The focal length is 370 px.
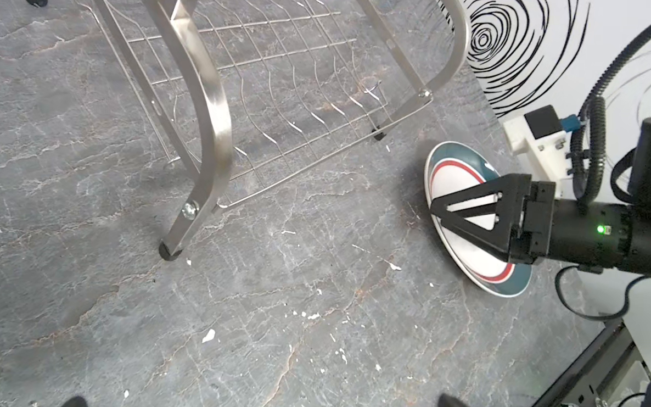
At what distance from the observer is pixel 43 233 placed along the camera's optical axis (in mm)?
219

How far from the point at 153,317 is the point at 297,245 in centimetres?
14.3

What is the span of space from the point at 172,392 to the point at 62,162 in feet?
0.562

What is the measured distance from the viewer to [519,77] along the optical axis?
75.6cm

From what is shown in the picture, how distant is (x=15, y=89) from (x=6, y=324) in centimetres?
15.8

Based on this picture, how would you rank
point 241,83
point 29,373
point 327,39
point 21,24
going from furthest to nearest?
point 327,39
point 241,83
point 21,24
point 29,373

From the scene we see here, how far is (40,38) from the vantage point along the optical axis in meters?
0.263

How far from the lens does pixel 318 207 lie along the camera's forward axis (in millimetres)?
379

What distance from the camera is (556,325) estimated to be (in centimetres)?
57.5

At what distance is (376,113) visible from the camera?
501 mm

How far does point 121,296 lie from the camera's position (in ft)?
0.773

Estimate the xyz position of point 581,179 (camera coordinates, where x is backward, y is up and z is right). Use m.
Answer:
(-0.375, 0.020, 0.225)

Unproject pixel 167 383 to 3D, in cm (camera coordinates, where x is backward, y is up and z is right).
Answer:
(-23.6, -11.4, -10.7)

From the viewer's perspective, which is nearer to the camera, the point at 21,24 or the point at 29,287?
the point at 29,287

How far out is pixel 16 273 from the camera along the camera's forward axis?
0.664 feet

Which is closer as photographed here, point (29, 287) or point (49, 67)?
point (29, 287)

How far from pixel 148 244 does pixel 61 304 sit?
0.067 meters

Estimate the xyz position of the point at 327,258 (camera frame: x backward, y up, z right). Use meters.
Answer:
(-0.362, -0.050, -0.001)

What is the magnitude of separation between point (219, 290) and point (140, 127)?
143 millimetres

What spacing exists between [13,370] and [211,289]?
131 mm

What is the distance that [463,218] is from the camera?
397 millimetres

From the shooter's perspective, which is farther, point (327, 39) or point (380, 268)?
point (327, 39)

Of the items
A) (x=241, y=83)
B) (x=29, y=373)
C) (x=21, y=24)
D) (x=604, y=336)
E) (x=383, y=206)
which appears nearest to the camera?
(x=29, y=373)
